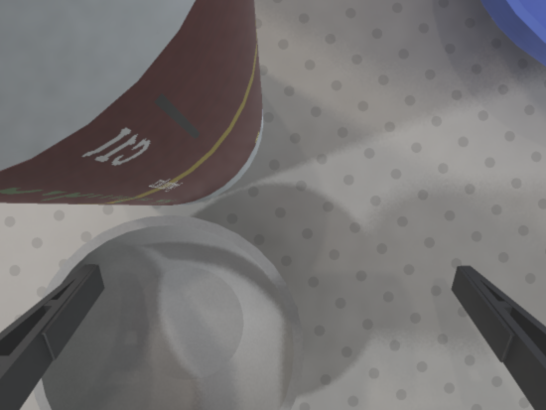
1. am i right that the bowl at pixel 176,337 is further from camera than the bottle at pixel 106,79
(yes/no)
Yes
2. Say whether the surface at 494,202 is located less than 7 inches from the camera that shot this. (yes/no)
Yes
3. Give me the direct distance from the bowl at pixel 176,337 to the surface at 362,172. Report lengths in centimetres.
9.4
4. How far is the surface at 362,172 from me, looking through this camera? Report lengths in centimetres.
13.5
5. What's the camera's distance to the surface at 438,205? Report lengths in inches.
5.3
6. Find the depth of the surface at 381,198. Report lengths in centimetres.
13.5
